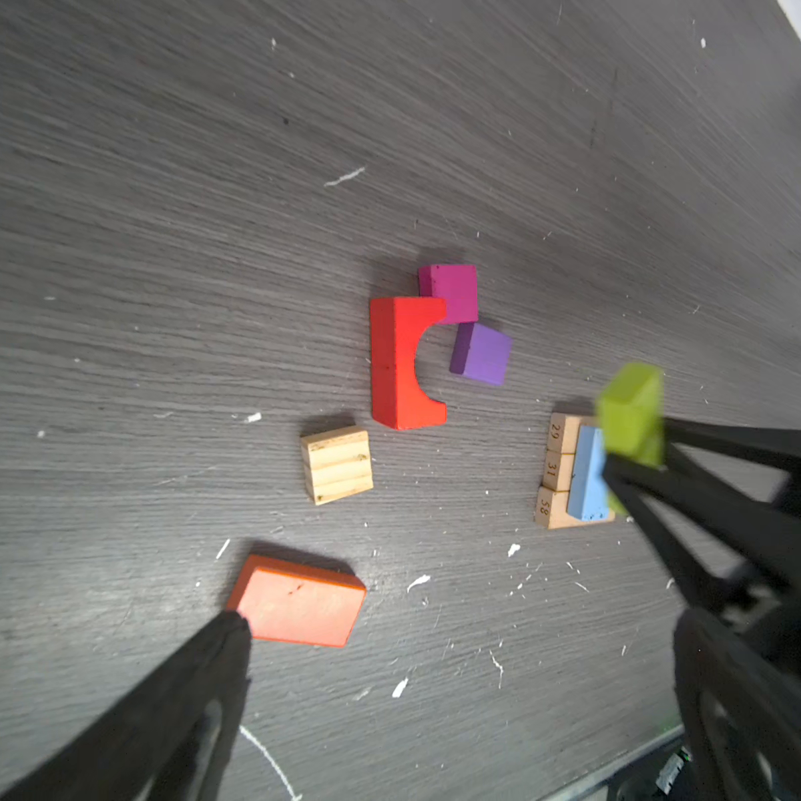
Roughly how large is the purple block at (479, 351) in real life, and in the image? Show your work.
Real size ≈ 3.5 cm
Edge pixels: (454, 345), (509, 359)
Size in the image = sqrt((509 - 454)^2 + (359 - 345)^2) = 57 px
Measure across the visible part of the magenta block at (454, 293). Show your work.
Real size ≈ 3.2 cm
Edge pixels: (420, 295), (476, 292)
Size in the image = sqrt((476 - 420)^2 + (295 - 292)^2) = 56 px
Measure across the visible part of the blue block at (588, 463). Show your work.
Real size ≈ 6.2 cm
Edge pixels: (588, 426), (588, 521)
Size in the image = 521 - 426 = 95 px
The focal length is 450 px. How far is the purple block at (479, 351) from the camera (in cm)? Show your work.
Depth = focal length * real size / size in the image = 450 * 3.5 / 57 = 27.6 cm
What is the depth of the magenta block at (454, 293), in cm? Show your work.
Depth = focal length * real size / size in the image = 450 * 3.2 / 56 = 25.7 cm
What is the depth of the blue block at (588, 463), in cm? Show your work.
Depth = focal length * real size / size in the image = 450 * 6.2 / 95 = 29.4 cm
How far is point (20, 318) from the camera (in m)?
0.159
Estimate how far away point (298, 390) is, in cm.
21.6
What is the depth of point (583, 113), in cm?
31.1
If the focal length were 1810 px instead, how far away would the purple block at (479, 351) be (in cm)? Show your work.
Depth = focal length * real size / size in the image = 1810 * 3.5 / 57 = 111.1 cm
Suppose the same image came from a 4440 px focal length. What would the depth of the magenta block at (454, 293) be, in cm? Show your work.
Depth = focal length * real size / size in the image = 4440 * 3.2 / 56 = 253.7 cm
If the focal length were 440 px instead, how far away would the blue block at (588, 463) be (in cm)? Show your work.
Depth = focal length * real size / size in the image = 440 * 6.2 / 95 = 28.7 cm
